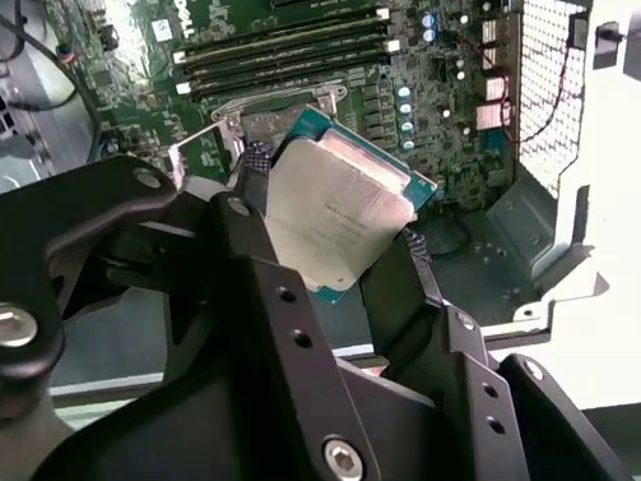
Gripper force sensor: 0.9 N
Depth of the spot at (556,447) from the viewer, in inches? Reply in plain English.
That's 3.9 inches.
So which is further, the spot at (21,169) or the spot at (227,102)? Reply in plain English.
The spot at (227,102) is the more distant one.
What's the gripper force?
The gripper force reads 0.9 N.
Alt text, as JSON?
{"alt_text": "Black gripper fingers holding a computer processor above a green motherboard"}
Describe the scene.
Black gripper fingers hold a processor with a silvery metal lid over an open computer case. Behind it is a green motherboard with memory slots and a socket. A perforated metal panel and some wires can be seen to the right.
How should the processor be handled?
By its edges, avoiding the contacts.
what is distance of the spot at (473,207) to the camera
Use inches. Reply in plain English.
16.9 inches, roughly.
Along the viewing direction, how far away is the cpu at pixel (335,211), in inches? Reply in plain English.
The cpu at pixel (335,211) sits about 5.8 inches away.
